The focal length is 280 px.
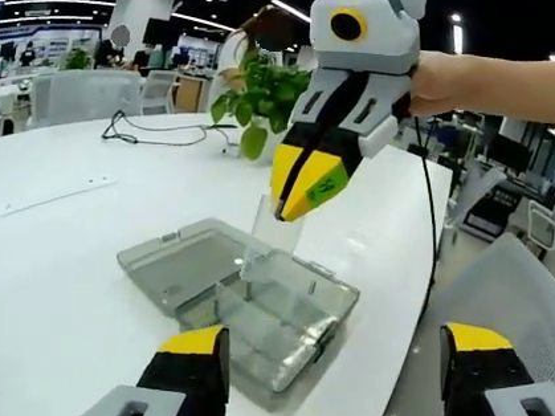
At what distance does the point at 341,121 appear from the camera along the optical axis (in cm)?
19.6

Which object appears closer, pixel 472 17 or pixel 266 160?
pixel 266 160

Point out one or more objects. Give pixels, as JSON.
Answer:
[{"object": "box", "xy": [240, 294]}]

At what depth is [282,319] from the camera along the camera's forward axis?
0.286 meters

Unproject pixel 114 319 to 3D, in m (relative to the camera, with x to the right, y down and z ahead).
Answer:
(-0.172, 0.111, 0.234)

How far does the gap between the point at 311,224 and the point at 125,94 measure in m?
1.059

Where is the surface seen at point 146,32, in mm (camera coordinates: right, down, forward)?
(-1851, -2235, 2846)

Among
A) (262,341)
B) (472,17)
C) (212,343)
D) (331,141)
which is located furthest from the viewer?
(472,17)

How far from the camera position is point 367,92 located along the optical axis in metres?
0.176

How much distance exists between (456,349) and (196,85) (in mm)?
5099

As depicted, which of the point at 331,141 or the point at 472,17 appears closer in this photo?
the point at 331,141

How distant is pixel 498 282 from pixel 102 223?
0.539 metres

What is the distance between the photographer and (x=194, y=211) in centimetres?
46.2

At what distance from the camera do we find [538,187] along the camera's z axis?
6.237 ft

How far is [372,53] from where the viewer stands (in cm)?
16.4

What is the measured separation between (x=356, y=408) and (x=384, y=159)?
3.929ft

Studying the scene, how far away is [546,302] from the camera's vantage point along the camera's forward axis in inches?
6.05

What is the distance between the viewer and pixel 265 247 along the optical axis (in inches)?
6.84
